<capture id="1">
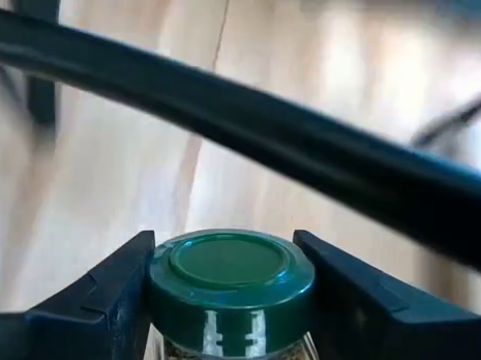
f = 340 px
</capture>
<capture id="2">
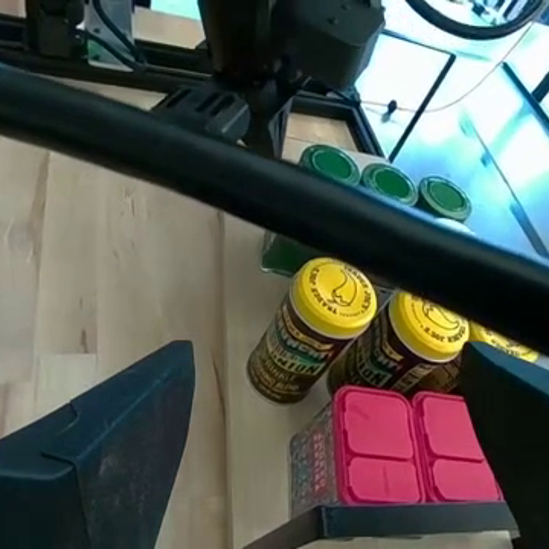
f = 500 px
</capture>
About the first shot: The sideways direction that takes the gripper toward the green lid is left.
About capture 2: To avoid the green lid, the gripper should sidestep left.
